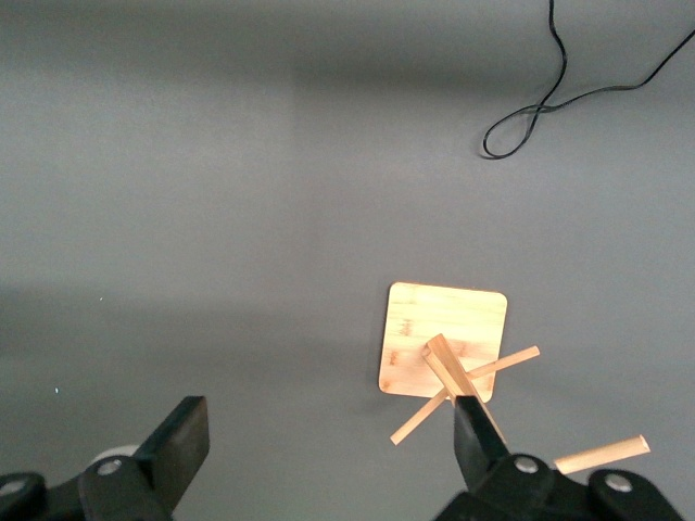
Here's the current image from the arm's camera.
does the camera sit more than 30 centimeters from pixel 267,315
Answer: Yes.
